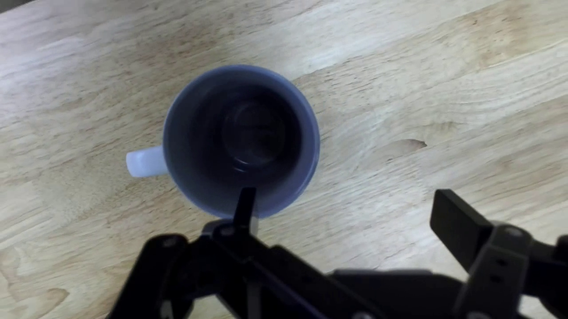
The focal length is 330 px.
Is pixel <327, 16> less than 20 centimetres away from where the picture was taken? No
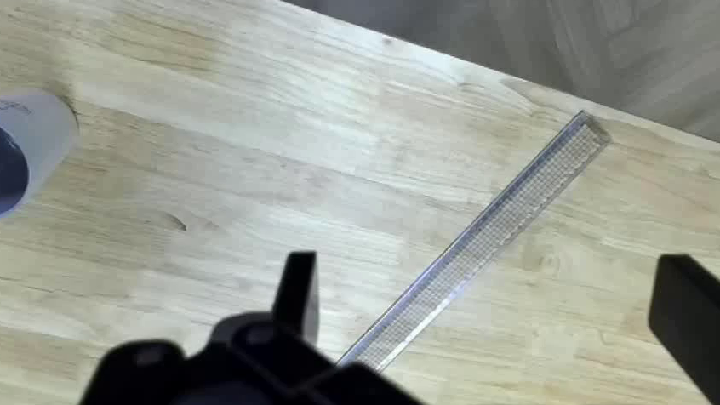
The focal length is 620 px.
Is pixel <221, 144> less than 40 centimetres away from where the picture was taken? No
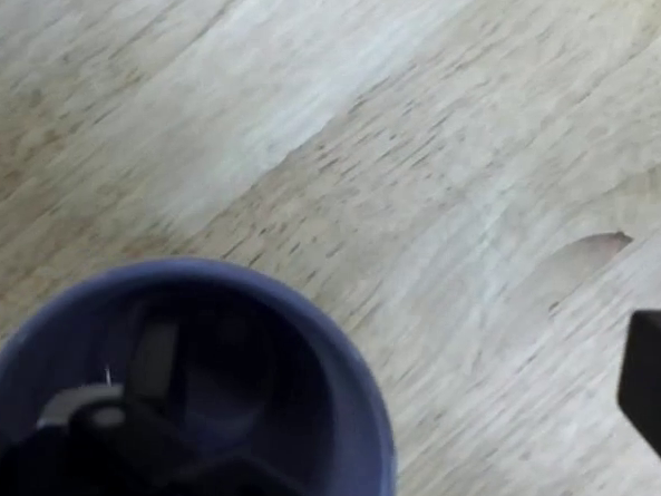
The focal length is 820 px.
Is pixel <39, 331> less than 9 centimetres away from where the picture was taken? No
